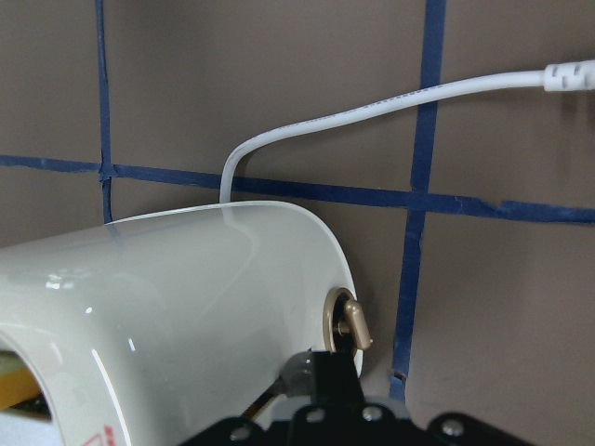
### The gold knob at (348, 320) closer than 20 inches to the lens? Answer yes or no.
Yes

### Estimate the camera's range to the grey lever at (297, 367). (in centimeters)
17.1 centimeters

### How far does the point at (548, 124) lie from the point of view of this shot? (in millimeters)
201 millimeters

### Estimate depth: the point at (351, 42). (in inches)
9.2 inches

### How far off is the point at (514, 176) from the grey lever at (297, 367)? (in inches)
5.4 inches

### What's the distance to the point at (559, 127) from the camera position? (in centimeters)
19.9 centimeters

